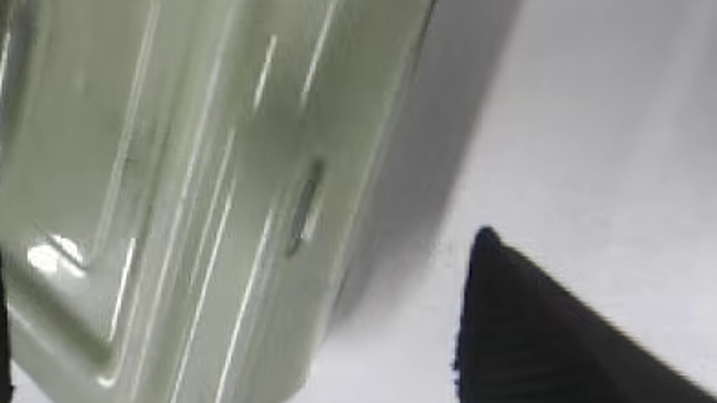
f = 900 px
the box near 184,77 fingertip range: 4.8 centimetres
